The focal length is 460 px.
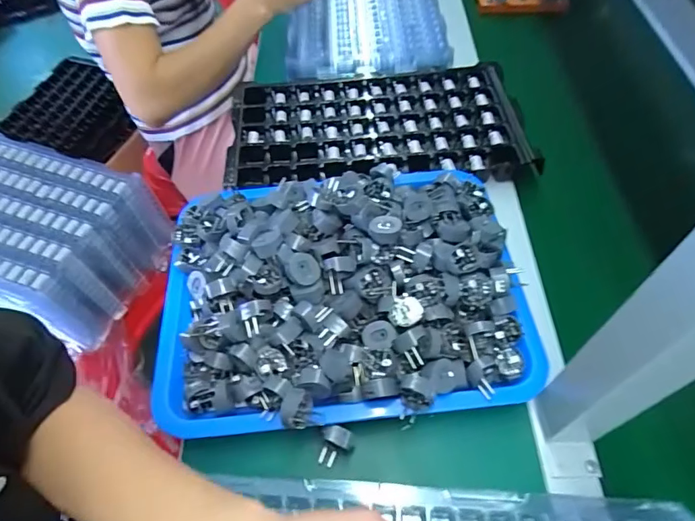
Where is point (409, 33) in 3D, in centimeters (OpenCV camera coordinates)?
(8.8, -32.5, 66.0)

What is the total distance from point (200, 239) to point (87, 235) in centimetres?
27.2

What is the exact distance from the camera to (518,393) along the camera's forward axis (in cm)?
37.1

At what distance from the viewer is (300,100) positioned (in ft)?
2.03

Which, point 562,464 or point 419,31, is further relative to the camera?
point 419,31

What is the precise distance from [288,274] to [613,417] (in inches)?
10.63

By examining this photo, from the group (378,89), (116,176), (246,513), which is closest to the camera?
(246,513)

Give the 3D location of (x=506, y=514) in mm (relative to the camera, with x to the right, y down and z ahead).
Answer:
(110, 177, 320)

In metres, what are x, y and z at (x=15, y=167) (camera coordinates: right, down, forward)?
(-0.513, -0.144, 0.713)

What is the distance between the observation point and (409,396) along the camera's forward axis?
1.208 feet

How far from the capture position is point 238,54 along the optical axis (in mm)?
652

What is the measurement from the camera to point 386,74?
630mm

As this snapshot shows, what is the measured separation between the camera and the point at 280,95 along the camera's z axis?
0.62 meters

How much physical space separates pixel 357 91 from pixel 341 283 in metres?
0.31

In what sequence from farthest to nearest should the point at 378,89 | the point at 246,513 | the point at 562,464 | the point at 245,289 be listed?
the point at 378,89
the point at 245,289
the point at 562,464
the point at 246,513

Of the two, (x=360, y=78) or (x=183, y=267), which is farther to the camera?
(x=360, y=78)

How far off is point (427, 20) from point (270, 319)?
51.2cm

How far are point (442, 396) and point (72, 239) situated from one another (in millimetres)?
541

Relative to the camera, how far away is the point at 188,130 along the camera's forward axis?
84.2 centimetres

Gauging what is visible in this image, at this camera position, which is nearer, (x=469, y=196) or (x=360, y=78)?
(x=469, y=196)

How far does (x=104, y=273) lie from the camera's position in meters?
0.70

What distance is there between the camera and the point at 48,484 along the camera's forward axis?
0.935ft

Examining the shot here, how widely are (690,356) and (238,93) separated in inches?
22.95
